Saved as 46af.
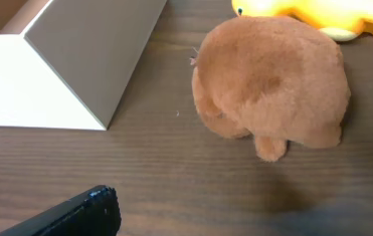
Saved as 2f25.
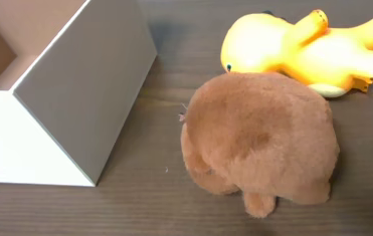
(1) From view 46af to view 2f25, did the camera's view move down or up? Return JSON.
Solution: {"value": "up"}
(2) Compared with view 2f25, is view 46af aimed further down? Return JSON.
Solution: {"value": "yes"}
